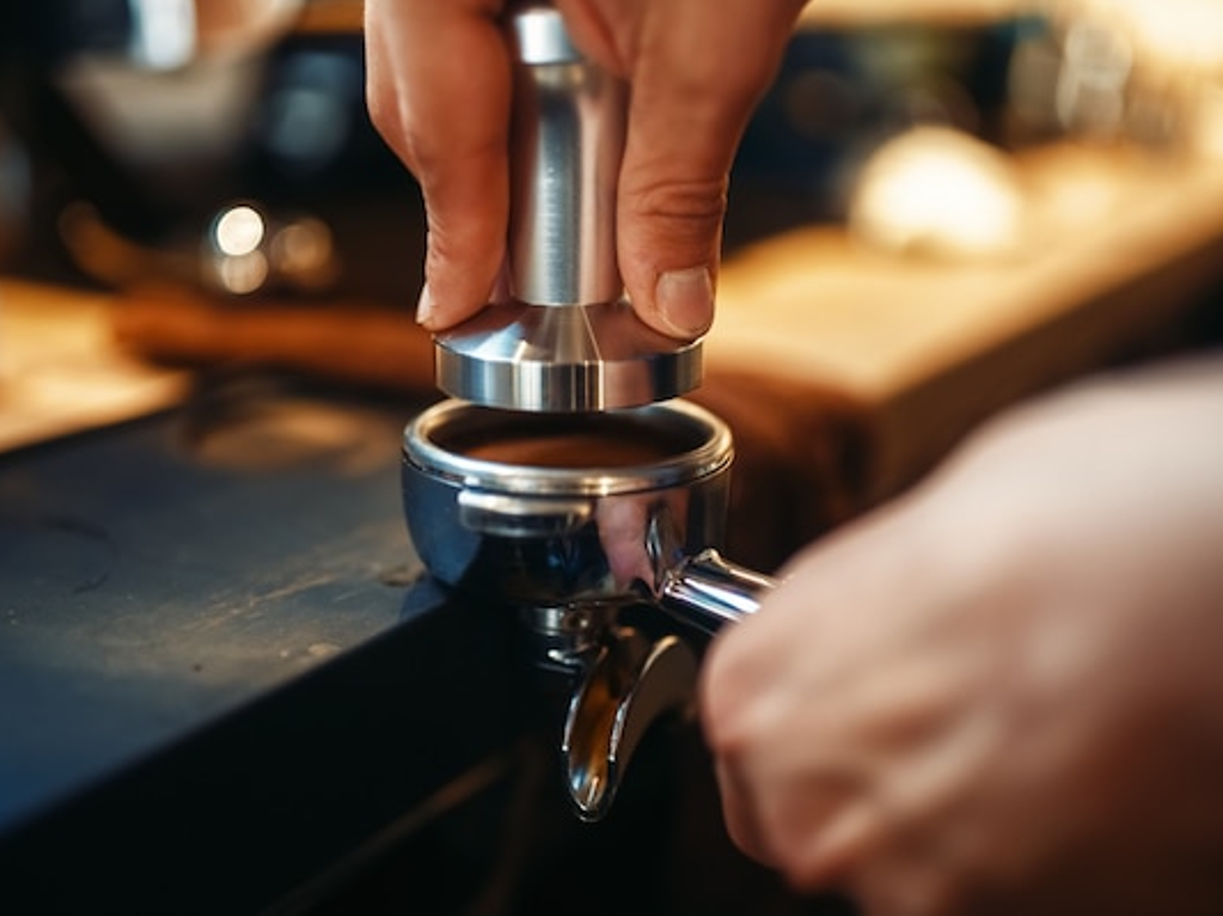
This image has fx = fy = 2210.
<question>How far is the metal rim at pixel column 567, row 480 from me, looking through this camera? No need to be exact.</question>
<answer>About 464 millimeters.</answer>
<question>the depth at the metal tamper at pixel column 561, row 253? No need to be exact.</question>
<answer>About 476 millimeters.</answer>
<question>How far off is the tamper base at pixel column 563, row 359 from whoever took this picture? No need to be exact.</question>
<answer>About 470 millimeters.</answer>
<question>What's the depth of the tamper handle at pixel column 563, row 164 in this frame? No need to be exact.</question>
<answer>About 473 millimeters.</answer>
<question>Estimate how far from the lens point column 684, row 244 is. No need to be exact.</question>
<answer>About 475 millimeters.</answer>
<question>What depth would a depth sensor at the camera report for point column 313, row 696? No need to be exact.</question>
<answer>About 457 millimeters.</answer>
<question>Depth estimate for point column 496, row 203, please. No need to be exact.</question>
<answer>About 483 millimeters.</answer>
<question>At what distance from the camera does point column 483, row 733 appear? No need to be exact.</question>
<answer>About 502 millimeters.</answer>
